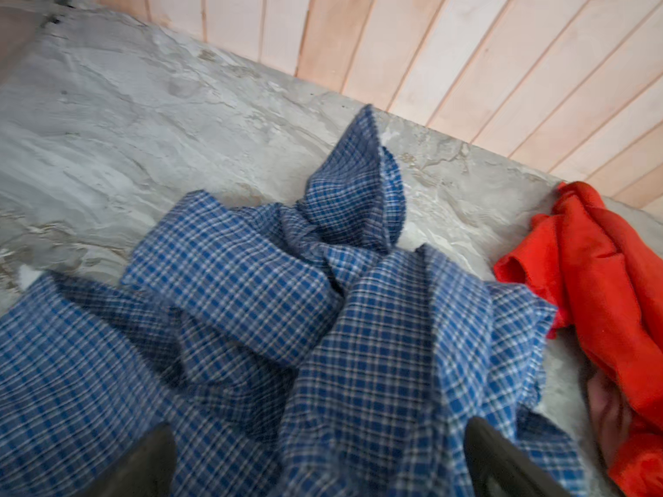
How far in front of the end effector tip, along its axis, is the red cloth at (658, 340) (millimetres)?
Around 134 millimetres to go.
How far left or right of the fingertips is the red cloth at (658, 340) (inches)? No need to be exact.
12 inches right, more or less.
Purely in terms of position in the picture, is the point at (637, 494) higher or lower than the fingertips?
The point at (637, 494) is lower in the picture.
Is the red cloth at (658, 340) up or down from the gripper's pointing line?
It's down.
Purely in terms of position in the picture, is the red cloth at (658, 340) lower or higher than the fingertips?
The red cloth at (658, 340) is higher in the picture.
